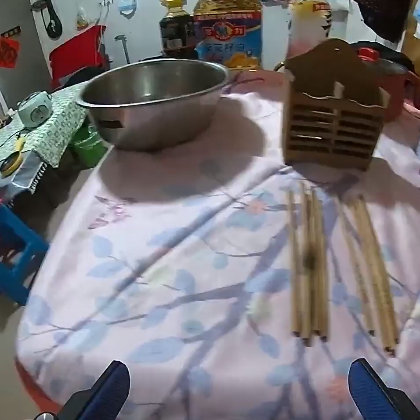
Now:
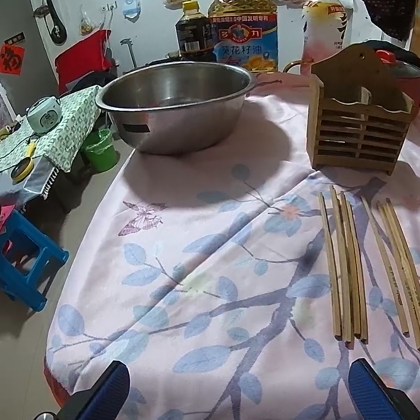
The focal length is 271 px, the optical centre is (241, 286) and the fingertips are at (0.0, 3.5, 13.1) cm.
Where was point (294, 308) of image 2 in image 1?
[251, 303]
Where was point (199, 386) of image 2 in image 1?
[151, 377]
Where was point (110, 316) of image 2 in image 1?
[74, 306]
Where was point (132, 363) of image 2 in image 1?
[91, 352]
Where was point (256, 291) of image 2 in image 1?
[214, 284]
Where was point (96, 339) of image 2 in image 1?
[61, 328]
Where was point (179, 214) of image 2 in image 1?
[146, 208]
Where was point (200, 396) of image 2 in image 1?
[151, 388]
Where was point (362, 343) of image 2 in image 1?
[321, 341]
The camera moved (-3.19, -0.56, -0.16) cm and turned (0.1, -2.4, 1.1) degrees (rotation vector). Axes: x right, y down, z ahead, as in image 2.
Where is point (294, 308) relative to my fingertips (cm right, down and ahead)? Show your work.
Match in image 1: (251, 303)
Lens distortion: small
Without the rotation = (251, 303) rotated by (-0.1, 2.4, -1.1) degrees = (263, 303)
Shift in x = 263 - 294 = -31 px
Pixels from centre = 263 - 241 = 22 px
Depth = (focal length · move right - pixels from centre · move ahead) / shift = (271 · (-3.19) - 22 · (-0.16)) / (-31) = (-864.49 - (-3.52)) / (-31) = -860.97 / (-31) = 27.8 cm
Right of the camera = (x - centre x) · depth / focal length = (294 - 241) · 27.8 / 271 = 5.4 cm
Down from the camera = (y - centre y) · depth / focal length = (308 - 286) · 27.8 / 271 = 2.3 cm
Offset = (right, down, depth) - fingertips = (5.4, 2.3, 27.8) - (0.0, 3.5, 13.1) = (5.4, -1.2, 14.7) cm
Between the fingers? no
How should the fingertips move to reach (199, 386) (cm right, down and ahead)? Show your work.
Match in image 1: (151, 377)
Lens distortion: too large to triangulate
Depth ≈ 22.8 cm
Right of the camera ≈ -3.7 cm
Down from the camera ≈ 8.9 cm
Offset = (right, down, depth) - fingertips = (-3.7, 8.9, 22.8) - (0.0, 3.5, 13.1) = (-3.7, 5.4, 9.7) cm
Between the fingers? no
